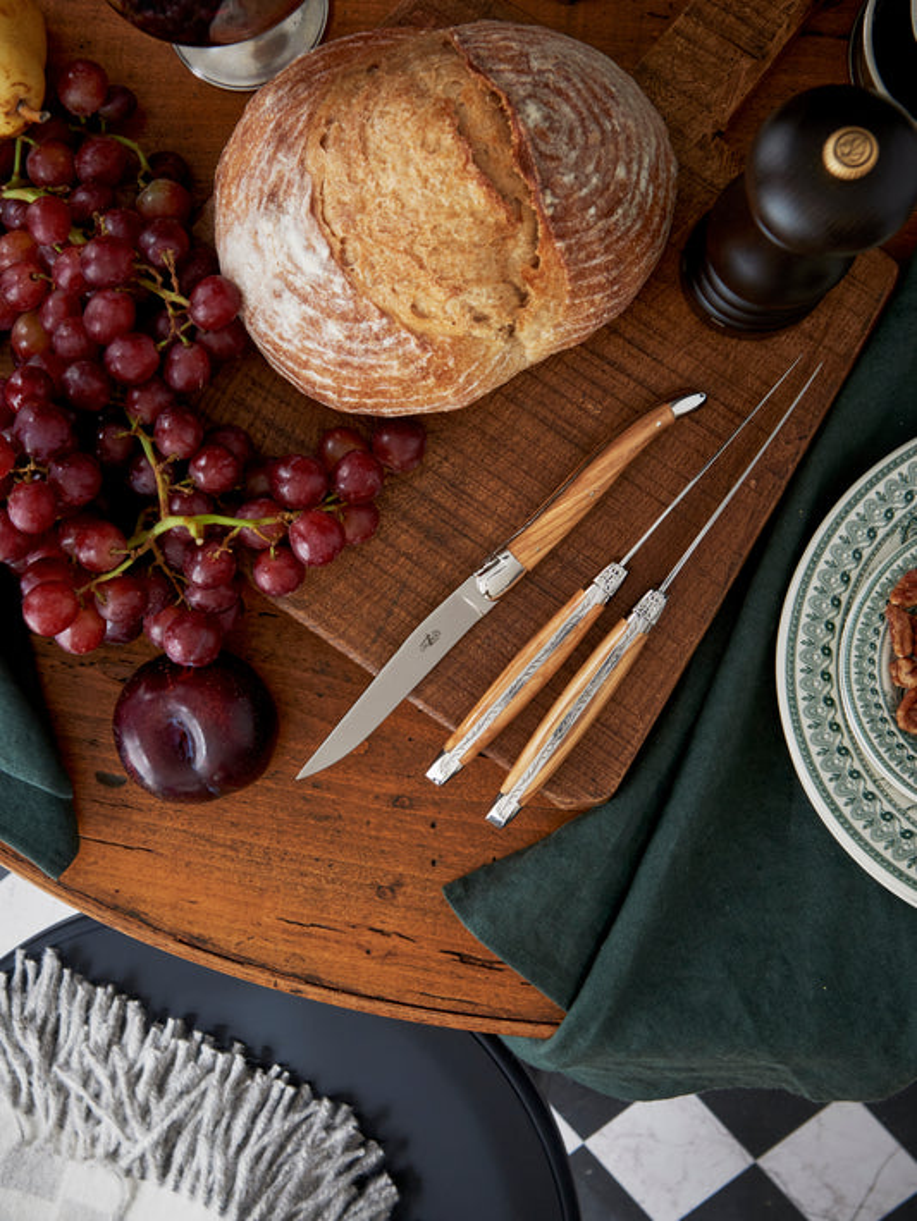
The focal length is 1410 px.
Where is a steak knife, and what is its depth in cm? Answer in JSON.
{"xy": [492, 582], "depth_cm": 59.7}
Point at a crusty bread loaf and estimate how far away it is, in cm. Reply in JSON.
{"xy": [439, 210], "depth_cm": 54.3}
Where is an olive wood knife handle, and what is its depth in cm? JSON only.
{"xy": [577, 707], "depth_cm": 59.3}
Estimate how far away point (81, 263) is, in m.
0.558
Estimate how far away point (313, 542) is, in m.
0.571
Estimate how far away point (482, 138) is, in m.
0.539
